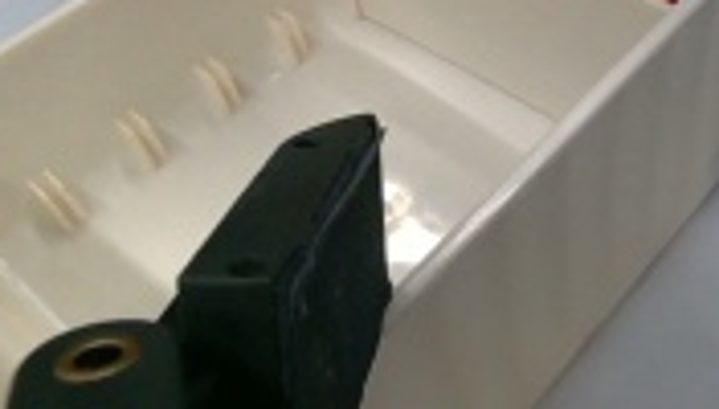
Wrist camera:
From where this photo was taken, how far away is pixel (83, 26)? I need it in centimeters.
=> It's 22.5cm away.
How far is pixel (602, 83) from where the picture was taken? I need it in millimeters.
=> The camera is 125mm from pixel (602, 83).
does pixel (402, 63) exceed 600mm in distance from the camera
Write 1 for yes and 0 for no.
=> 0
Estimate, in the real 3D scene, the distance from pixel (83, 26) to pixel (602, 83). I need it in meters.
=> Straight line: 0.143m.
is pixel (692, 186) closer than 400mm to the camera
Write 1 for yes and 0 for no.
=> 1
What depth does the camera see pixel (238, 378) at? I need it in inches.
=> About 2.9in from the camera.
